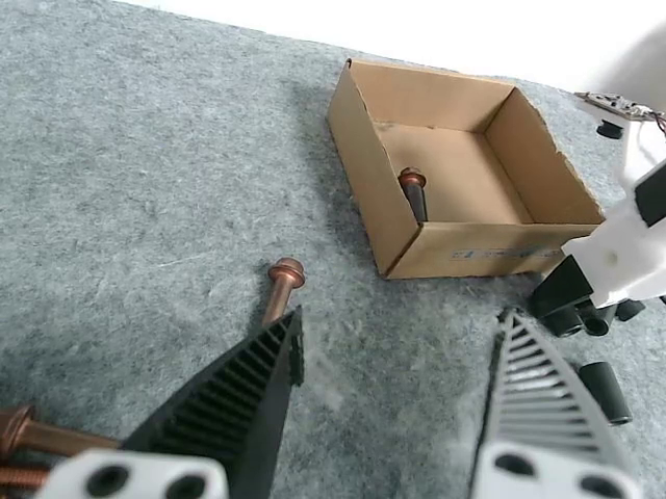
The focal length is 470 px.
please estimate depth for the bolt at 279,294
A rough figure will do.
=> 10 in.
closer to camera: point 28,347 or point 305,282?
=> Point 28,347.
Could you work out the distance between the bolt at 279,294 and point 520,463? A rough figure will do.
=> 7 in.
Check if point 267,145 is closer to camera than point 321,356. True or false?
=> False.
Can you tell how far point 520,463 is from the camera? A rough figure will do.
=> 3 in.
